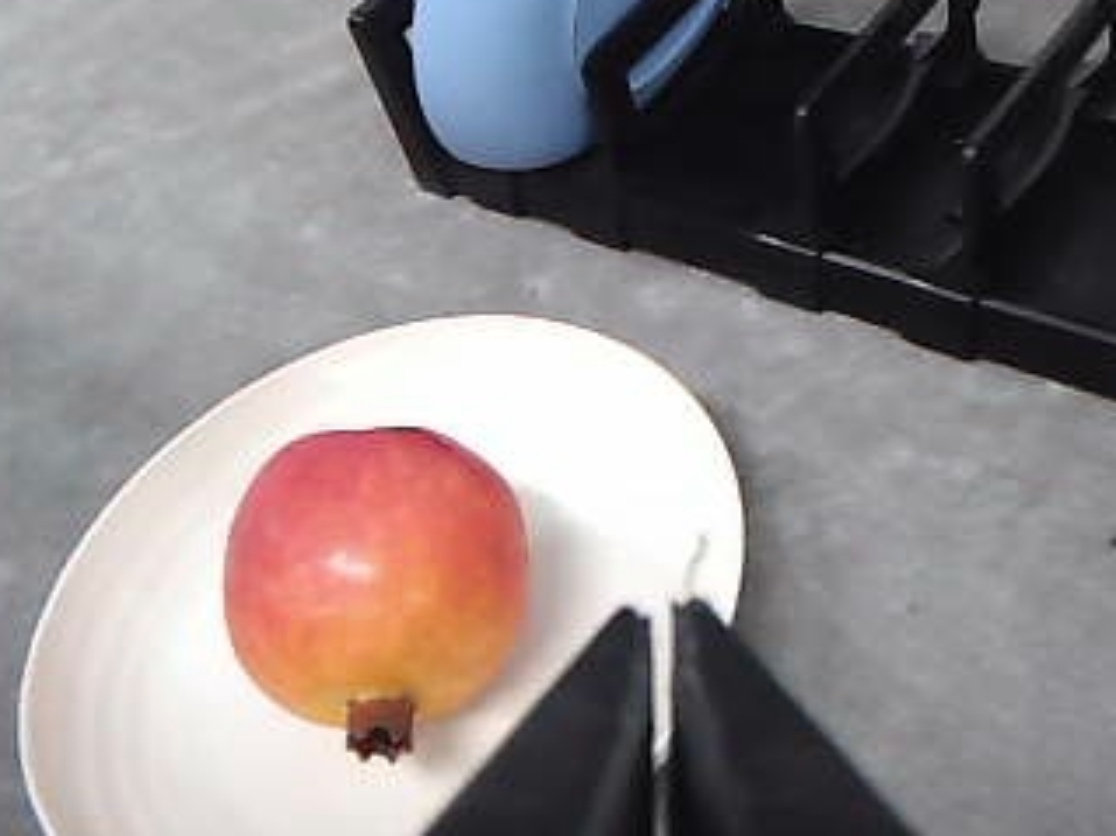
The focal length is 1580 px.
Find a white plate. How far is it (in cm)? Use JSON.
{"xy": [218, 816], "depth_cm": 40.5}
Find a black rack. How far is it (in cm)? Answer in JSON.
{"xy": [1082, 229], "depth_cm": 49.0}
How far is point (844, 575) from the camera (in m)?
0.427
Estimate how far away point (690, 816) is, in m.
0.099
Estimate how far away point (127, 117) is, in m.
0.680
